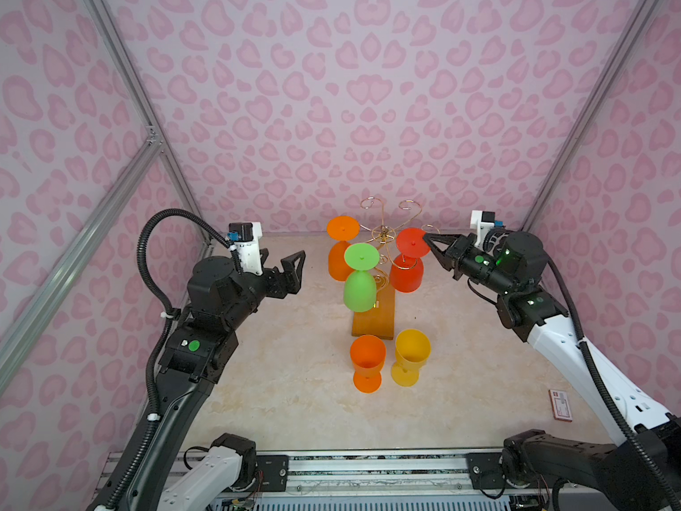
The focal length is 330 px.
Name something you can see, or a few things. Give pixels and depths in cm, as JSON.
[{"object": "yellow wine glass", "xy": [412, 349], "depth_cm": 83.5}]
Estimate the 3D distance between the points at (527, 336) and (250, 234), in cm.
49.0
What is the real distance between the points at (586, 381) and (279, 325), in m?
0.756
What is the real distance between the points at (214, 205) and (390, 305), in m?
0.700
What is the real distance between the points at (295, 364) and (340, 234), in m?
0.397
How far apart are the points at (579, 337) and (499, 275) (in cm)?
15.7
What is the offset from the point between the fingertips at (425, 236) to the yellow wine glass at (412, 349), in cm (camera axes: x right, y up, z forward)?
-0.5, -27.4, 12.5
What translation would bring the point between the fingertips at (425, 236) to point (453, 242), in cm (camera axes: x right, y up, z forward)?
4.8, -1.5, -3.7
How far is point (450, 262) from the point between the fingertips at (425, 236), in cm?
9.3
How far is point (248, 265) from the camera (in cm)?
57.2
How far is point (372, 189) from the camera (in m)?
1.122
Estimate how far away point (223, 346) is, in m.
0.471
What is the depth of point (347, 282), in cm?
79.0
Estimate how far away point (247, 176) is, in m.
1.080
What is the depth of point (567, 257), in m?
1.045
